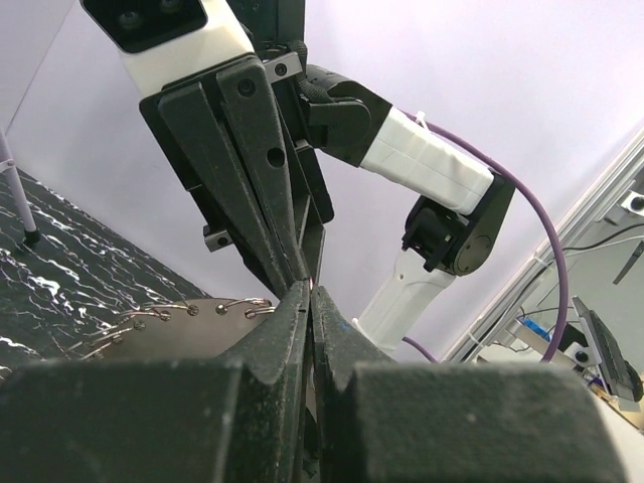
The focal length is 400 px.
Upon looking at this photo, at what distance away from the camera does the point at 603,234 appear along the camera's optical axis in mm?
767

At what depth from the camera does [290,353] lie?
0.268ft

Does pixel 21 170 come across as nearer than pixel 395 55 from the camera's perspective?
No

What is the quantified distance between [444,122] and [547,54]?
0.22m

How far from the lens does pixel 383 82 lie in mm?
743

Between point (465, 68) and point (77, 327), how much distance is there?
0.77 meters

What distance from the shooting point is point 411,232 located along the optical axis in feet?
1.62

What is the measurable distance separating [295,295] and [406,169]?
271 millimetres

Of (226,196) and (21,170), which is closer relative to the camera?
(226,196)

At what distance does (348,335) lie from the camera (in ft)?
0.30

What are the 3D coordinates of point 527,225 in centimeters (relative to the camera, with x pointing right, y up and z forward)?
(43.7, 3.9, 80.3)

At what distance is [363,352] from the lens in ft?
0.27

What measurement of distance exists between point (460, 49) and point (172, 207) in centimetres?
63.8

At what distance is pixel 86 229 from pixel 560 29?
95.0cm

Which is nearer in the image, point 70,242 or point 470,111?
point 70,242

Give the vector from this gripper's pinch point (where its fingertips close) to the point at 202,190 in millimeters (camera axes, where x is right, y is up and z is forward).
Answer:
(-52, 44, 40)

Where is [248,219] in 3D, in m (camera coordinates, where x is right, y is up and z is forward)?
(-0.031, 0.011, 0.182)

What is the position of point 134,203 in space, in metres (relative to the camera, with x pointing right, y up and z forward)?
(-0.374, 0.085, 0.815)

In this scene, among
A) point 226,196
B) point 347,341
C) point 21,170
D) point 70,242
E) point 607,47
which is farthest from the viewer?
point 21,170

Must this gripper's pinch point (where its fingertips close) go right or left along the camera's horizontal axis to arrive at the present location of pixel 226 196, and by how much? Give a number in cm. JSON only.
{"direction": "left", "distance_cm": 3.8}

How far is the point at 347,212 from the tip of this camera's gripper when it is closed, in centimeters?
66.3

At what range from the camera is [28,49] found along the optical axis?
748 millimetres

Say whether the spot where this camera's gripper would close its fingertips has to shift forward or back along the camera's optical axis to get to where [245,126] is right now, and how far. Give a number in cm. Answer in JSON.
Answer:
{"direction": "forward", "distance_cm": 2.6}

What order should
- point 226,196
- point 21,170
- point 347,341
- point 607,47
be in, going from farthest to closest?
point 21,170, point 607,47, point 226,196, point 347,341

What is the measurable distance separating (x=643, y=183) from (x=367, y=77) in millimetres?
556

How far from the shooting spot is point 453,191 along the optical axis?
414 millimetres

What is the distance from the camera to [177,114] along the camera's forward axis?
0.555 feet
